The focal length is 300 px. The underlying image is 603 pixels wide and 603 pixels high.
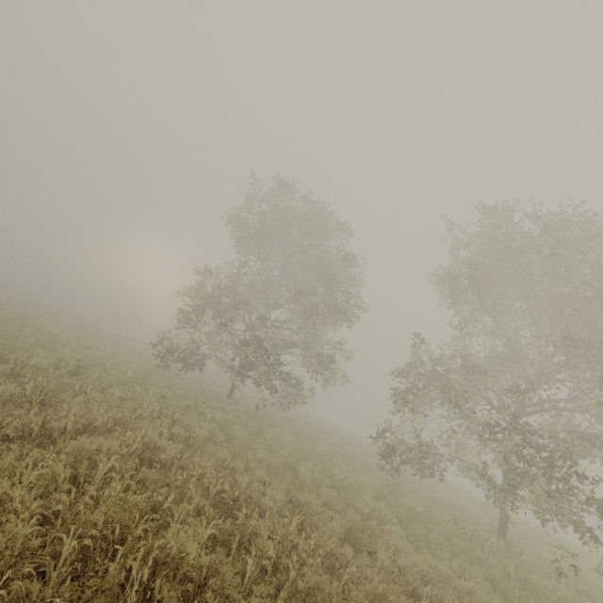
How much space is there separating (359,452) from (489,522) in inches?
305

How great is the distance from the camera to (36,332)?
15.8 m

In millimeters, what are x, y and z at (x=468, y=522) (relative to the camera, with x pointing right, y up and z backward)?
(6539, -8639, -11789)

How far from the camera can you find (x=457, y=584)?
20.7 ft

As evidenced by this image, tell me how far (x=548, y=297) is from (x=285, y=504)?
1271 cm

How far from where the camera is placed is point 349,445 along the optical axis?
19828mm

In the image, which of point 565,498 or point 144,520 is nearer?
point 144,520

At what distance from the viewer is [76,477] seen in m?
4.97

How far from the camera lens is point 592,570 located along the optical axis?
42.5 ft

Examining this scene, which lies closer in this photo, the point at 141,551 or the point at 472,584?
the point at 141,551

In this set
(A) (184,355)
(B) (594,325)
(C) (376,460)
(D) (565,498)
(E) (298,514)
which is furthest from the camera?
(C) (376,460)

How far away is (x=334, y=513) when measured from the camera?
314 inches

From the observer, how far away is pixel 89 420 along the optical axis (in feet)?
22.5

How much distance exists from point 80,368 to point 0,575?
9.70 metres

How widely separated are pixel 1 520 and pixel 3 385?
411cm

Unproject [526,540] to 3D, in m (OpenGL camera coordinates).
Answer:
(9.64, -10.25, -12.94)

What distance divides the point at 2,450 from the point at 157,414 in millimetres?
4751

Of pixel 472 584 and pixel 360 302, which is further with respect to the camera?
pixel 360 302

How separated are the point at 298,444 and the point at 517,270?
41.0 ft

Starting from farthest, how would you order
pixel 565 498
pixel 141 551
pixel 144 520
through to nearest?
pixel 565 498, pixel 144 520, pixel 141 551

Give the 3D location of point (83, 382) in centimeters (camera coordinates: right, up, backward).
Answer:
(-634, -237, -876)

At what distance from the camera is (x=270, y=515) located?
655 centimetres

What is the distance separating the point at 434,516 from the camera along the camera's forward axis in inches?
434
